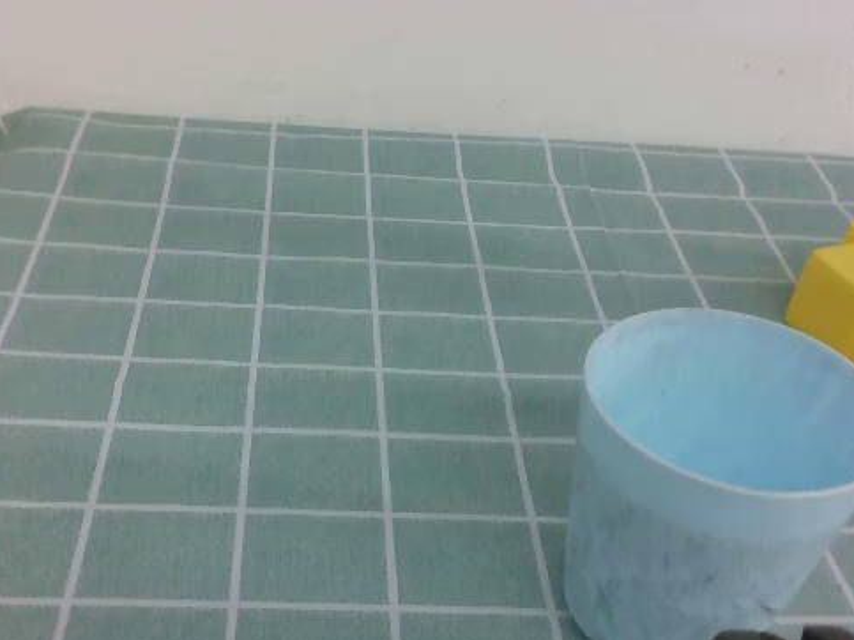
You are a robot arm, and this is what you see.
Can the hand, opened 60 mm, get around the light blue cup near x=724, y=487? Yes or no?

no

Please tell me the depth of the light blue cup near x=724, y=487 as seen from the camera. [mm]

around 252 mm

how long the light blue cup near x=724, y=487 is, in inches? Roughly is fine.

around 4 in

